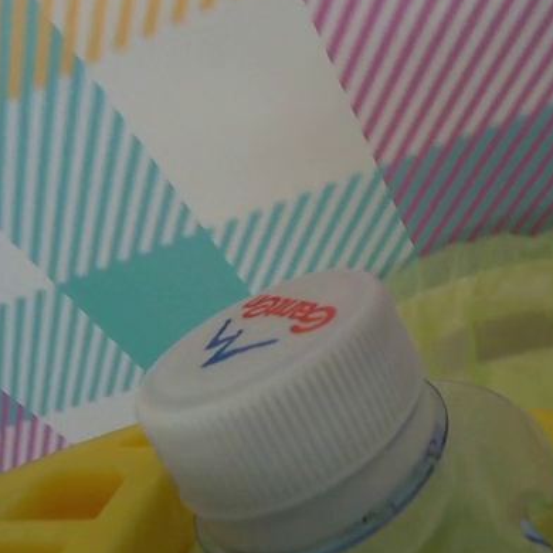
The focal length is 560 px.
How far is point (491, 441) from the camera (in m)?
0.07
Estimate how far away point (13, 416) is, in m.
0.35
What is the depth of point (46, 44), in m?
0.21
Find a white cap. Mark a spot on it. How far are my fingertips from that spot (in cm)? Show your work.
Where the fingertips would meet: at (363, 438), depth ~ 9.3 cm
White cap: at (278, 400), depth ~ 5.8 cm
Ahead = object depth - fingertip depth = 5.8 - 9.3 = -3.5 cm
Right of the fingertips ~ -1.0 cm
Down from the fingertips ~ -1.7 cm
Straight-line distance = sqrt(ahead**2 + right**2 + down**2) = sqrt((-3.5)**2 + (-1.0)**2 + (-1.7)**2) = 4.0 cm
